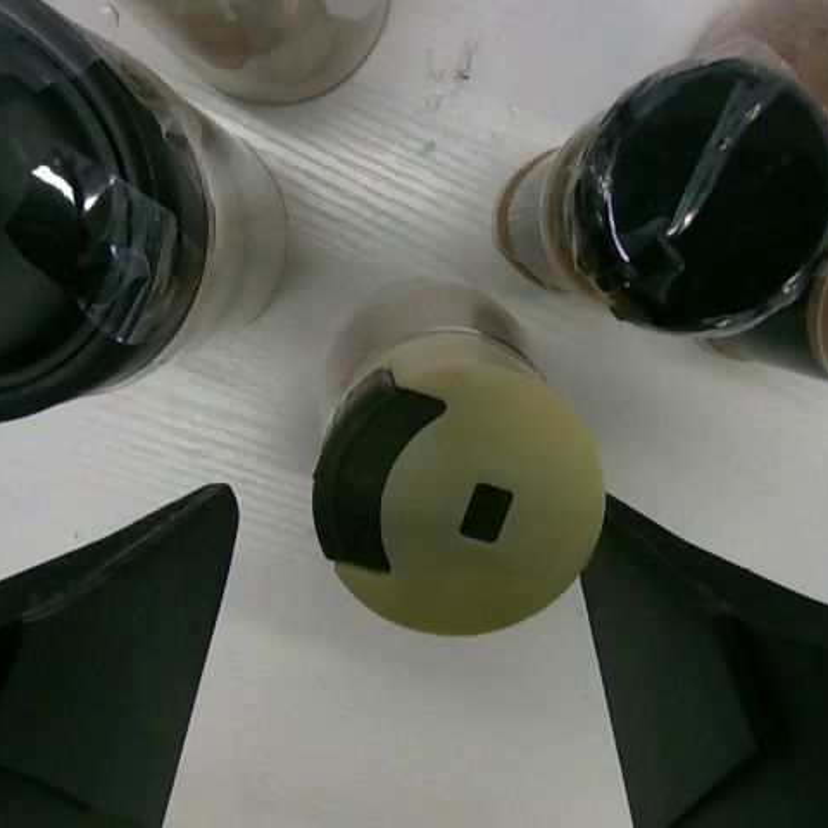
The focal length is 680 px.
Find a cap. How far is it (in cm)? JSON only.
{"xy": [461, 487], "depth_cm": 10.4}
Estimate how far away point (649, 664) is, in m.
0.10
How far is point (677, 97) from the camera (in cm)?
9.5
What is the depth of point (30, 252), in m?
0.09
